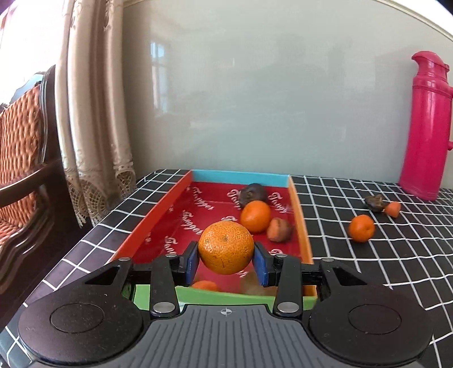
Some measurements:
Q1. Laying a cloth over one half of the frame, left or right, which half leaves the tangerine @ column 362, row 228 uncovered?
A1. left

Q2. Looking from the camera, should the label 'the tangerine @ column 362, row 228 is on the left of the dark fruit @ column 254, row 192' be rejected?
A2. yes

